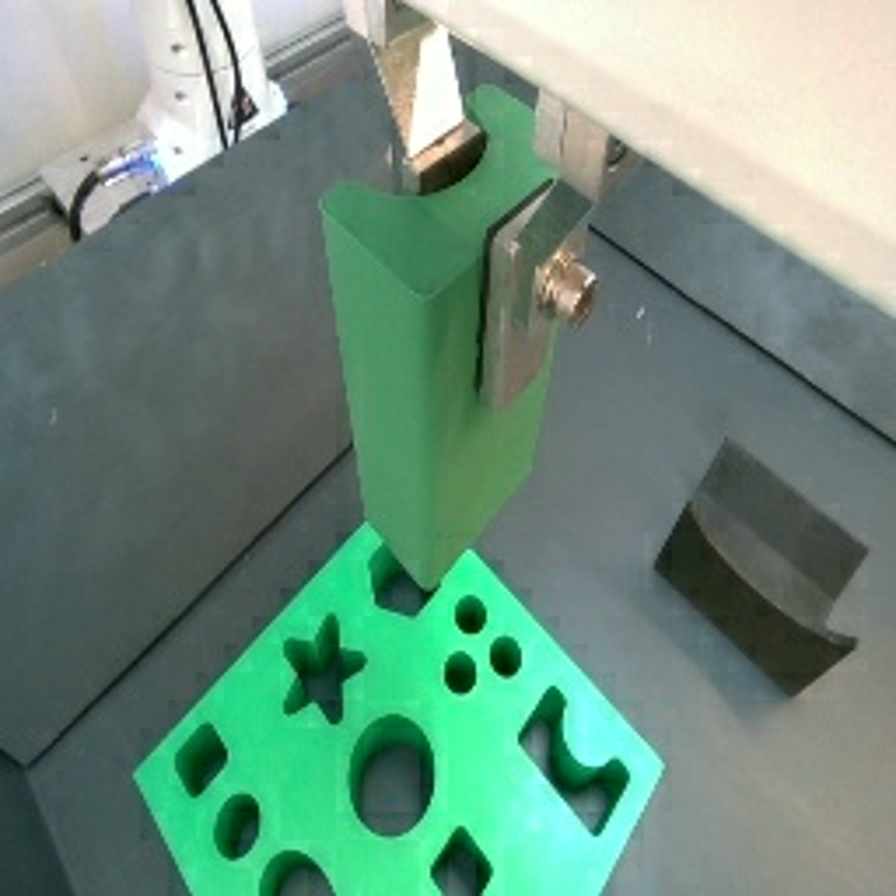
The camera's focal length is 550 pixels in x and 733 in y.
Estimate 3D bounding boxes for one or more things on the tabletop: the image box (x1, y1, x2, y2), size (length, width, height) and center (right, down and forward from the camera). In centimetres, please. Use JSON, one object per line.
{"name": "black curved block", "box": [654, 441, 868, 693], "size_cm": [11.8, 10.8, 6.3], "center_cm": [24.4, 6.1, 42.3]}

